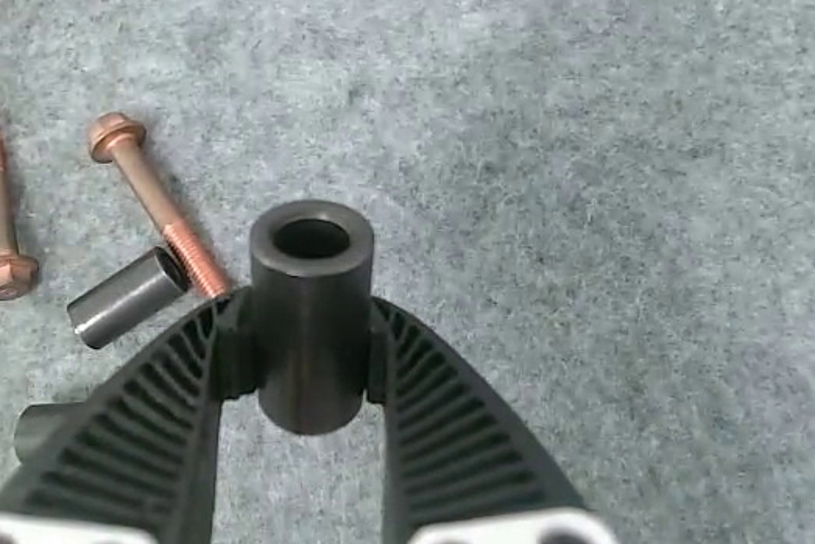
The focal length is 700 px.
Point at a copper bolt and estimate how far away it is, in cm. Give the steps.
Position in the image: (116, 134)
Edge pixels: (99, 118), (227, 277)
Size in the image = √((227 - 99)² + (277 - 118)²) = 204 px
Real size ≈ 7.0 cm
Depth = focal length · real size / size in the image = 700 · 7.0 / 204 = 24.0 cm
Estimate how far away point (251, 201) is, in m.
0.24
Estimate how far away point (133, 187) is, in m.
0.24
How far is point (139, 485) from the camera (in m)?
0.08
